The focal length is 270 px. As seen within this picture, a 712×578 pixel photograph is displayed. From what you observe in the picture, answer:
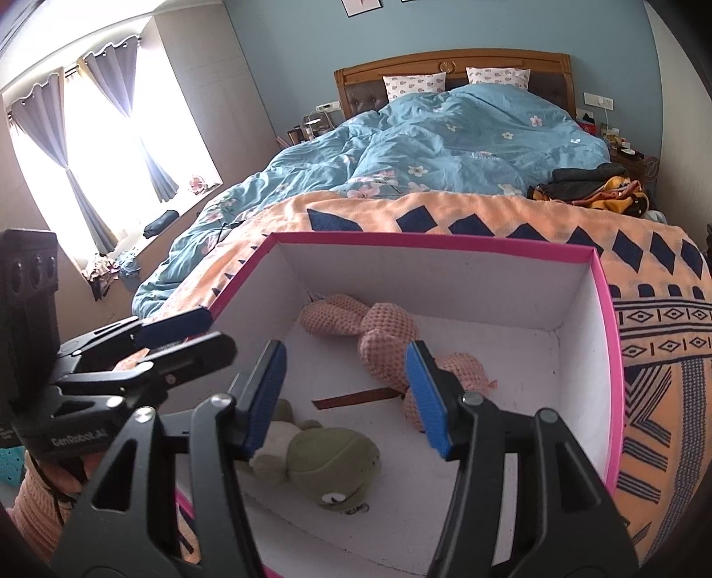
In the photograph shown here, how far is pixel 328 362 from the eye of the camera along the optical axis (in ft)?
0.86

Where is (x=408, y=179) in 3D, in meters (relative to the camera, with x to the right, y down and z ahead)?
(0.166, -0.259, 0.669)

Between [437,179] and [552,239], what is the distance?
1.448ft

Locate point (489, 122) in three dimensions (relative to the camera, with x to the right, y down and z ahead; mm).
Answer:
(717, -775, 1060)

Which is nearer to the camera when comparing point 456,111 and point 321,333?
point 321,333

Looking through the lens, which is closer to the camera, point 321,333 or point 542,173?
point 321,333

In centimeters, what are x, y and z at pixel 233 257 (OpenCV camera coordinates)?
(-21.0, -4.0, 48.5)

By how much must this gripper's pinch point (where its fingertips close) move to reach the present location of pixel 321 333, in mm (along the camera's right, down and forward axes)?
(-24, 18, 136)

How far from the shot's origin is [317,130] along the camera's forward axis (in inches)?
86.81

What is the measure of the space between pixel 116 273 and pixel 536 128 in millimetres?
2781

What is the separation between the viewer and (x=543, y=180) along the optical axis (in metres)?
0.59

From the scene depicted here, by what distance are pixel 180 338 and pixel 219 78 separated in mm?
2873

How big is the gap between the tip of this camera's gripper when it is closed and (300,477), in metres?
0.10

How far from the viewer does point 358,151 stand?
1135mm

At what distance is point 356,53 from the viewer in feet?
5.34

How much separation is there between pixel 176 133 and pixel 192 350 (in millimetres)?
2682

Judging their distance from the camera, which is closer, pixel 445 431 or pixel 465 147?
pixel 445 431

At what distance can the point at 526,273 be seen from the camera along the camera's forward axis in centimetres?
17.4

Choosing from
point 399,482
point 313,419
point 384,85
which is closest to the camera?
point 399,482

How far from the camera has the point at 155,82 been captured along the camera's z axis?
1520 mm

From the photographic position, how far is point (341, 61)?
68.25 inches

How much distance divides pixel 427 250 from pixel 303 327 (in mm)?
159

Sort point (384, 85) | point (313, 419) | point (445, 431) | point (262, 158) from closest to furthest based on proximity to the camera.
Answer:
point (445, 431)
point (313, 419)
point (384, 85)
point (262, 158)

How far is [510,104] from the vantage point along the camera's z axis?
1.02 metres

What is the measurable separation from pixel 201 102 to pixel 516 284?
273.6cm

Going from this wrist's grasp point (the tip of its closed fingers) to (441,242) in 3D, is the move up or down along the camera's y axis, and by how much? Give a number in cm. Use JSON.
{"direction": "up", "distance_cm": 6.3}

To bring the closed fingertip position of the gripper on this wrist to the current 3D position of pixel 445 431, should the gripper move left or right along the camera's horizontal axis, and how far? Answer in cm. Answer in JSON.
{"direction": "right", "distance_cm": 2.7}
